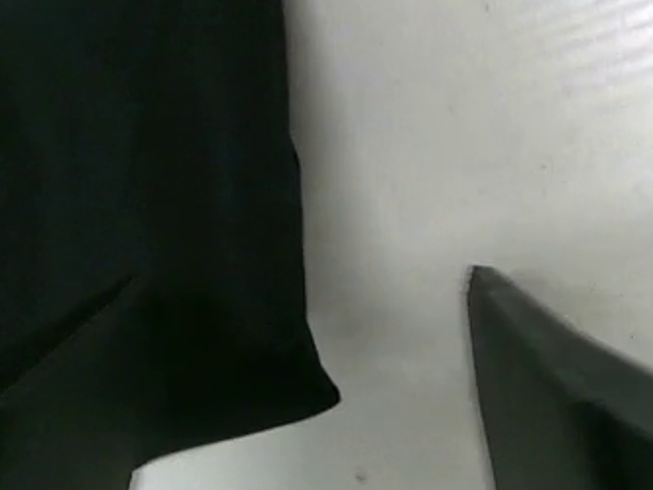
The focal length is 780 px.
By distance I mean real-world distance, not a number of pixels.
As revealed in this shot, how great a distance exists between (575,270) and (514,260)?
0.043 ft

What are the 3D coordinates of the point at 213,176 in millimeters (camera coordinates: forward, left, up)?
(191, 28, 17)

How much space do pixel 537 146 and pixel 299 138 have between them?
0.058 m

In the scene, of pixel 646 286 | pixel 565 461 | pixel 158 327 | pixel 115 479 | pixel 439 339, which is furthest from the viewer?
pixel 158 327

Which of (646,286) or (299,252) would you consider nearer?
(646,286)

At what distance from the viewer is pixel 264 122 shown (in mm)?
186

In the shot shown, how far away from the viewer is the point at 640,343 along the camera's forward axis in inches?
6.45

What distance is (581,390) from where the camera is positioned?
0.287 feet

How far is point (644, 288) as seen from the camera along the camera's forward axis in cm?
16.2

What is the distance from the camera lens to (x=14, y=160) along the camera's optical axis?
21.8 centimetres

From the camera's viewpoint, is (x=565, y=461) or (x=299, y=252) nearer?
(x=565, y=461)

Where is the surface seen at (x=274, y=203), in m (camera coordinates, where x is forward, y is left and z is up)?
(0.189, 0.013, 0.010)

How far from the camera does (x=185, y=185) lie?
0.196 m

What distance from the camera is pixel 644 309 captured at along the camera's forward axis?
0.163 metres

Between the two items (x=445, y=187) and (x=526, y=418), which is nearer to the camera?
(x=526, y=418)

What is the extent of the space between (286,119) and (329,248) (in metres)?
0.033

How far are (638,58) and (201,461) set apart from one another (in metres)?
0.153

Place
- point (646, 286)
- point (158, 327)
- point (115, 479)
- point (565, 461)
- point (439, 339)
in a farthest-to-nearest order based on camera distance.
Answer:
point (158, 327) > point (439, 339) > point (646, 286) > point (115, 479) > point (565, 461)

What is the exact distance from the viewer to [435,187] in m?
0.178

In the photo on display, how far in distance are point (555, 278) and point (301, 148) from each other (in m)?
0.068

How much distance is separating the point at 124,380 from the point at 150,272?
0.075 m

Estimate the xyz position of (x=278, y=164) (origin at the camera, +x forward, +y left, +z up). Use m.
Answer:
(0.187, 0.012, 0.020)

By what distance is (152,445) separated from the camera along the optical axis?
0.224m
